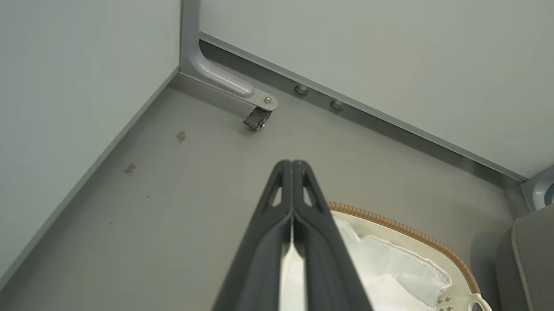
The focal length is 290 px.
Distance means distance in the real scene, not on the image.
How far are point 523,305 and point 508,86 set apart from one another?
0.423 metres

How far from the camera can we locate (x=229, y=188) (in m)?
0.550

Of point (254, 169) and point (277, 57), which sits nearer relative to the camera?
point (254, 169)

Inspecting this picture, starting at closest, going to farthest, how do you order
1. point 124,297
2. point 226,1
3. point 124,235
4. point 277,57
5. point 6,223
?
1. point 6,223
2. point 124,297
3. point 124,235
4. point 226,1
5. point 277,57

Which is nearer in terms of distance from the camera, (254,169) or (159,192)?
(159,192)

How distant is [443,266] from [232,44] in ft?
1.967

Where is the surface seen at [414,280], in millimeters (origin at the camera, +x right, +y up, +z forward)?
(224, -203, 462)

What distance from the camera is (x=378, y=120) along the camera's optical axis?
0.806m

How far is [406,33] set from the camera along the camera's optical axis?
55.2 centimetres

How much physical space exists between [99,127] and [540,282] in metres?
0.730

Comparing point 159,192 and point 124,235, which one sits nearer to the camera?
point 124,235

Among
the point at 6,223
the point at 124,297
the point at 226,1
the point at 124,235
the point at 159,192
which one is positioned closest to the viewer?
the point at 6,223

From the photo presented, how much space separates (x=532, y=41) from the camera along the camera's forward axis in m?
0.505

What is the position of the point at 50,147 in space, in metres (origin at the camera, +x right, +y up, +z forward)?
(-0.242, 0.009, 0.311)

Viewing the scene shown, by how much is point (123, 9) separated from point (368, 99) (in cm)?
53.2

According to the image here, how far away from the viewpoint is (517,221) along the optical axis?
564 millimetres

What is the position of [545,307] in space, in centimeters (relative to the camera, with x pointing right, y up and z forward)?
(43.3, -24.6, 43.7)

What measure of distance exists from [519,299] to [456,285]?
0.595 feet

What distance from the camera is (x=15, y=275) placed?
0.384 m

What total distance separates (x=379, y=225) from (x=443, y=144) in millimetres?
430

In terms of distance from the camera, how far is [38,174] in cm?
31.1

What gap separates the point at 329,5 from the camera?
21.58 inches

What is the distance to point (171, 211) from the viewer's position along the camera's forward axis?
494mm
